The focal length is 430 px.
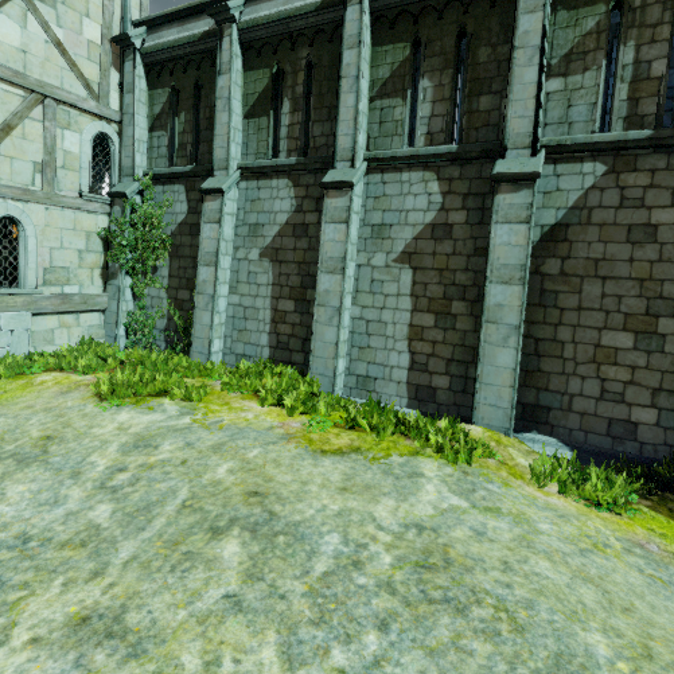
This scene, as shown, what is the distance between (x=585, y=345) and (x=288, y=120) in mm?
8580

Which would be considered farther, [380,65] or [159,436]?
[380,65]

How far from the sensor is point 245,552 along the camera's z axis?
13.8 ft

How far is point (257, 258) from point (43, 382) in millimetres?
5594

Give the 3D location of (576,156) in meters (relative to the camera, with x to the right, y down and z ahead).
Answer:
(4.52, -3.43, 7.97)

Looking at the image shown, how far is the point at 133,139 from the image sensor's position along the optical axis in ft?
41.2

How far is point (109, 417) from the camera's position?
772cm

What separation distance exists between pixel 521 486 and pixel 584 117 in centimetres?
674

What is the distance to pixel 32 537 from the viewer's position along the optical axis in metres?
4.70

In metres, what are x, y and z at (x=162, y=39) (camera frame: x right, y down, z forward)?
(-5.17, -8.81, 12.08)

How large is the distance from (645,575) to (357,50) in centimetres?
1036

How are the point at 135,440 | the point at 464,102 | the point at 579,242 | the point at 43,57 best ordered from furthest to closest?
1. the point at 43,57
2. the point at 464,102
3. the point at 579,242
4. the point at 135,440

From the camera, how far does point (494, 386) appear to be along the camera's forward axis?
27.2ft

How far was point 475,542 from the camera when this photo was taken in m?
4.61

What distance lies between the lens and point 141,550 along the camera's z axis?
432cm

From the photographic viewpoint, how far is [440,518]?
16.4 ft

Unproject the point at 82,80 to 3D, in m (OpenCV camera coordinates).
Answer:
(-7.23, -7.32, 11.66)

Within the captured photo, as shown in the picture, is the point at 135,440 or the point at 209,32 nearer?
the point at 135,440

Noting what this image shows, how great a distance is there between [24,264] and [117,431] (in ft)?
22.8

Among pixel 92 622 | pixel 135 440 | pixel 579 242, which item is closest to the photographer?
pixel 92 622

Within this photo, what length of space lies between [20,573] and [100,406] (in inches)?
170

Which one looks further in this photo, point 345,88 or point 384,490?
point 345,88

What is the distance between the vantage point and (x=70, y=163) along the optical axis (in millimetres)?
11760
